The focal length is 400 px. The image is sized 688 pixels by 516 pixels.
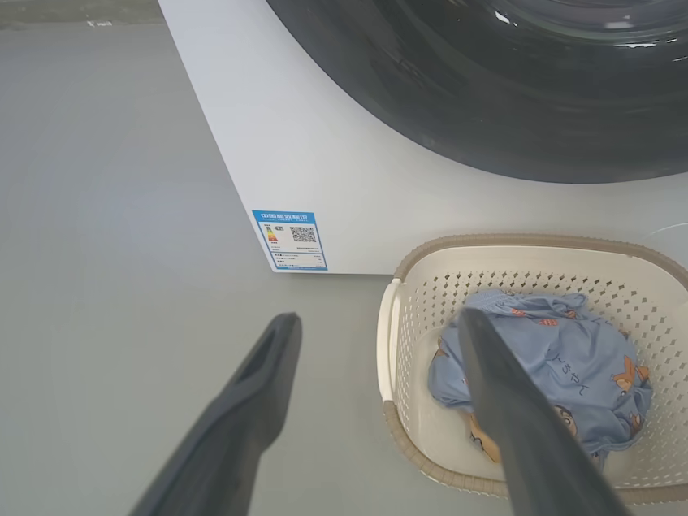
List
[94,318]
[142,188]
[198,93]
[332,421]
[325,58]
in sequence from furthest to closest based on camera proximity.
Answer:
[142,188] → [94,318] → [332,421] → [198,93] → [325,58]

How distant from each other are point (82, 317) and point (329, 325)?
12.50 inches

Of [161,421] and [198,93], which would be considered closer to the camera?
[198,93]

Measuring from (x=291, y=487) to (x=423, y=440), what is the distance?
5.47 inches

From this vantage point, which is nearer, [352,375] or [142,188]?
[352,375]

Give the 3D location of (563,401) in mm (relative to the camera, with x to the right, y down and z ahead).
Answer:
(195, 129, 344)

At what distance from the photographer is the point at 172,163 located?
697 mm

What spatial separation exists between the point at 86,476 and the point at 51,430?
0.073 m

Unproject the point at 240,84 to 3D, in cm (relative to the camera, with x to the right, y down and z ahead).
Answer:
(-7.8, -13.3, 31.7)

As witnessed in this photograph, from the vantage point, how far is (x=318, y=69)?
29.1 cm

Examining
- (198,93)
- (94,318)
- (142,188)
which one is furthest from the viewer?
(142,188)

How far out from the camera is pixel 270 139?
357 mm

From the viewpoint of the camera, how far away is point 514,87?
25.9 cm

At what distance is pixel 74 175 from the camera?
0.704 metres

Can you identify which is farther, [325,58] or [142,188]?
[142,188]

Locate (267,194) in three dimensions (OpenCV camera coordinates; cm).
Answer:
(-7.6, -6.3, 41.7)

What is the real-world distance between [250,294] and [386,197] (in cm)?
24.3

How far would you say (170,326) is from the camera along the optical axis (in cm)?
52.9

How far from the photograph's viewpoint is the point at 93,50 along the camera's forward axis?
925mm

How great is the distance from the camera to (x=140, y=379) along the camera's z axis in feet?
1.622

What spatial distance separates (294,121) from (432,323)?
0.257 m

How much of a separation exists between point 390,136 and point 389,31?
0.098 m

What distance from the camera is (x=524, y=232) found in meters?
0.411
